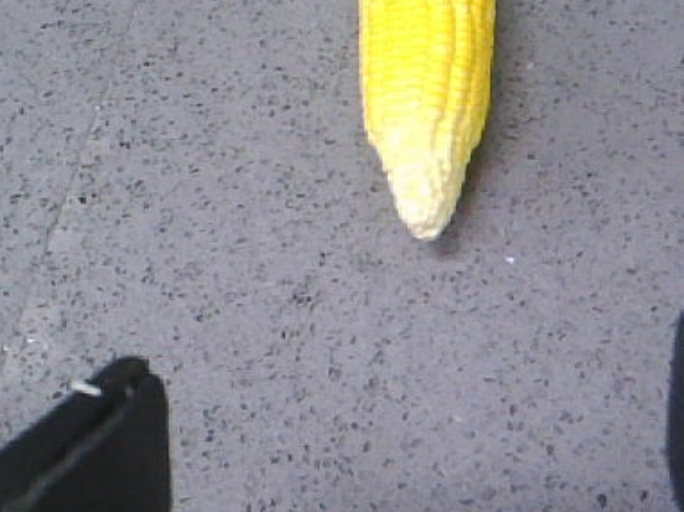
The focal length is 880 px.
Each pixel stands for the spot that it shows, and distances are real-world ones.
**Work out how far the spot at pixel (604, 142) is from the spot at pixel (381, 433).**
5.0 inches

**Measured from the camera, is the spot at pixel (194, 439) farther than the spot at pixel (216, 142)? Yes or no?**
No

**is the spot at pixel (473, 85) more distant from the lens than the spot at pixel (532, 78)
Yes or no?**
No

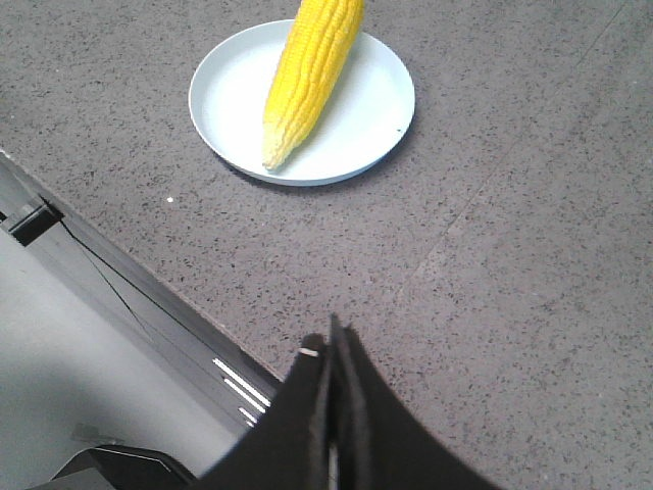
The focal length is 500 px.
**Work out how far the spot at pixel (579, 213) is from the spot at pixel (113, 445).**
40.0 inches

**Measured from the camera, is the spot at pixel (579, 213) farther than the spot at pixel (172, 437)? Yes or no?**
No

**is the spot at pixel (329, 157) more distant from the lens than the spot at pixel (335, 459)
Yes or no?**
Yes

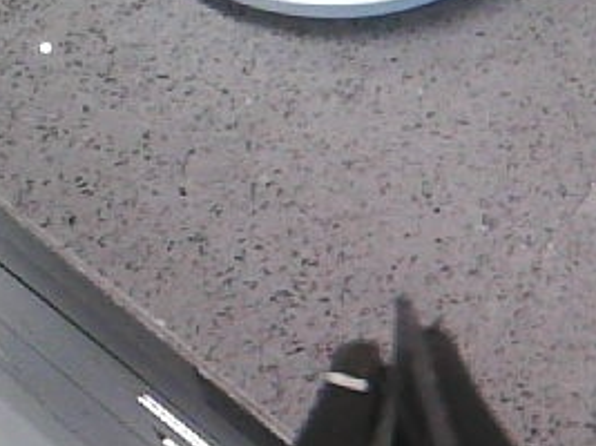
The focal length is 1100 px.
**Work out how far the spot at pixel (539, 123) is from the spot at pixel (327, 259).**
3.4 inches

**Measured from the camera, is the spot at pixel (302, 440) farther than the spot at pixel (472, 262)? Yes or no?**
No

**is the spot at pixel (333, 422) more distant from the lens than the spot at pixel (539, 123)
Yes or no?**
No

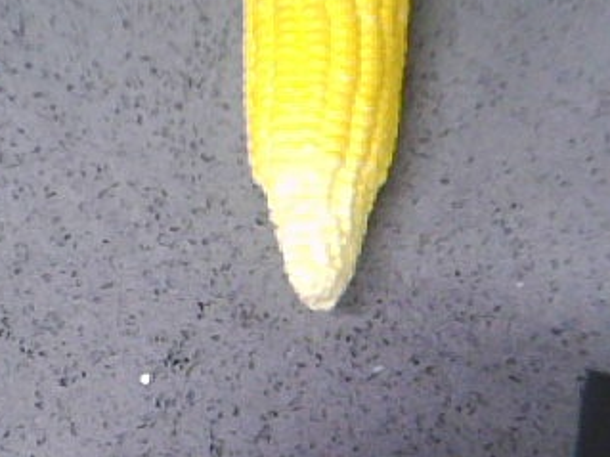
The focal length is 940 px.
**Work out how far the spot at pixel (130, 182) is from the spot at pixel (385, 454).**
4.2 inches

